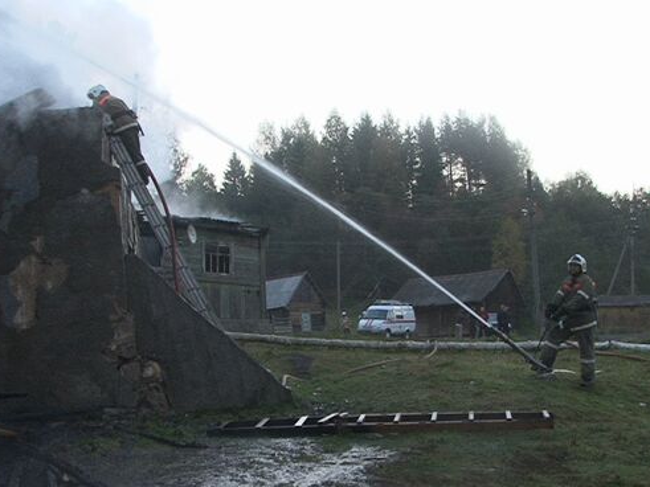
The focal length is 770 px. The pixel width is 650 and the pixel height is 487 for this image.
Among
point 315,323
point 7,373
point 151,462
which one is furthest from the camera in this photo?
point 315,323

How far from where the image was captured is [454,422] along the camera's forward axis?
686 centimetres

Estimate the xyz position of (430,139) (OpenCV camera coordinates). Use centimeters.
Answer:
(1025, -1005, 7400)

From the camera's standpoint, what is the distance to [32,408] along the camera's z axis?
6.90 metres

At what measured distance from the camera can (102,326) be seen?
7.22 m

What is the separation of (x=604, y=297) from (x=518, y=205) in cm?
1431

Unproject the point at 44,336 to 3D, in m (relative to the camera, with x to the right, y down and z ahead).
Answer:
(-2.58, 0.86, 7.07)

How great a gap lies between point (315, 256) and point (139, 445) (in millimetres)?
61164

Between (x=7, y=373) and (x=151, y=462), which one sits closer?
(x=151, y=462)

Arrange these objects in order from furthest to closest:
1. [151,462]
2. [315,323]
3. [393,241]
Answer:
[393,241] → [315,323] → [151,462]

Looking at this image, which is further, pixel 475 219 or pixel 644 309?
pixel 475 219

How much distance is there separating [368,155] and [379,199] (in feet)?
22.0

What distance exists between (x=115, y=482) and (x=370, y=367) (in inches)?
277

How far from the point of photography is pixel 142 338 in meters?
7.43

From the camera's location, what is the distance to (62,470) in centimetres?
497

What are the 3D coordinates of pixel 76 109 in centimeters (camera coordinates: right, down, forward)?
(-246, -133, 757)

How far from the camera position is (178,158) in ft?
58.6

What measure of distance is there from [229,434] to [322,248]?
198ft

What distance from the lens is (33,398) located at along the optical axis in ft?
22.7

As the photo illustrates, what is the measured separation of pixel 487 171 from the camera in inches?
2885

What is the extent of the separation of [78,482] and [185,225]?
23.9m

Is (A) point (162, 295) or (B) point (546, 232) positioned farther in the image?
(B) point (546, 232)

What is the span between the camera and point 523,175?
240ft
